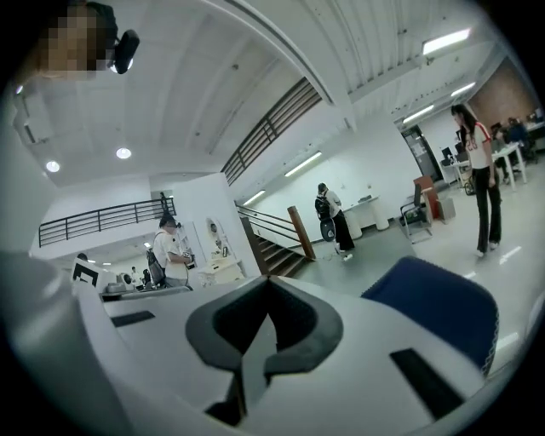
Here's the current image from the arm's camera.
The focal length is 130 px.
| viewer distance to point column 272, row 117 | 2.73 meters |
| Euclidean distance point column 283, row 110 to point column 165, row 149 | 5.94 meters |
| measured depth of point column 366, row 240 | 2.31 meters |
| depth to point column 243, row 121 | 5.20 meters |
